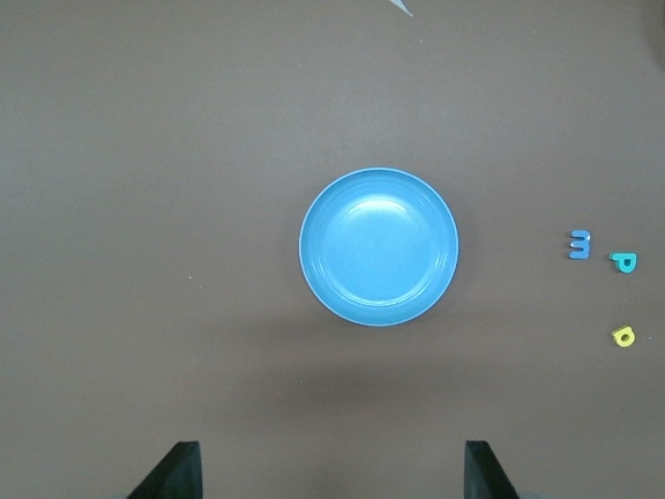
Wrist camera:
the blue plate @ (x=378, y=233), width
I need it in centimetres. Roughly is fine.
20
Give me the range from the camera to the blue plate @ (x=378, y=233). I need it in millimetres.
570
